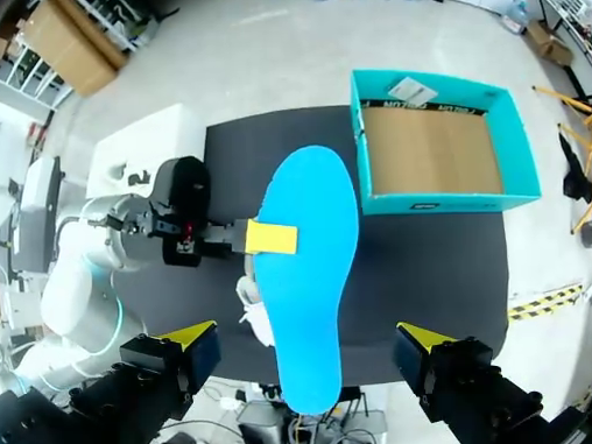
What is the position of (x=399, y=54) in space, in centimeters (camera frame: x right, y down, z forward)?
(74.3, -127.2, 141.4)

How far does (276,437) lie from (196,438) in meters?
0.990

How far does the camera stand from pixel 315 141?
0.592 metres

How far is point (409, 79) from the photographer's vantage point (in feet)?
1.433

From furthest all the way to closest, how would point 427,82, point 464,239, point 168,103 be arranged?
point 168,103 → point 464,239 → point 427,82

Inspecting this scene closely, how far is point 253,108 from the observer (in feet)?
5.032

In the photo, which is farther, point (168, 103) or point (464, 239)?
point (168, 103)

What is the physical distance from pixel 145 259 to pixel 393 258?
48.2 cm

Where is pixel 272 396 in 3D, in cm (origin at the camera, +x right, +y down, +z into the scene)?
(-13.9, 92.8, 107.6)

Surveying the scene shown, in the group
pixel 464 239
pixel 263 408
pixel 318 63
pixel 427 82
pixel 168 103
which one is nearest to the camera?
pixel 427 82

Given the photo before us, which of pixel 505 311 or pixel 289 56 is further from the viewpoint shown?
pixel 289 56

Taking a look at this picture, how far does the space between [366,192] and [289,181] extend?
24.9 cm

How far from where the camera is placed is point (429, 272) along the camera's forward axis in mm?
496

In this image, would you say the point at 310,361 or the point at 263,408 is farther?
the point at 263,408

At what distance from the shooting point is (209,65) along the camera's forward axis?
170.5 centimetres

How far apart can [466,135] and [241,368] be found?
850 millimetres

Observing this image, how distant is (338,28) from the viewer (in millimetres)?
1541

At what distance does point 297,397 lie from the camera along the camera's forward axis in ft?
0.646

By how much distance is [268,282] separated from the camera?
0.667 feet

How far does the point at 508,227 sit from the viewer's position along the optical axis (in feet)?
3.637

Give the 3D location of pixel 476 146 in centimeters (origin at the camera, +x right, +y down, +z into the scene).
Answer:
(47.1, -21.1, 50.5)

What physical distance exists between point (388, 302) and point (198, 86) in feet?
6.585

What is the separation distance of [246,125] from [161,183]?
483 millimetres
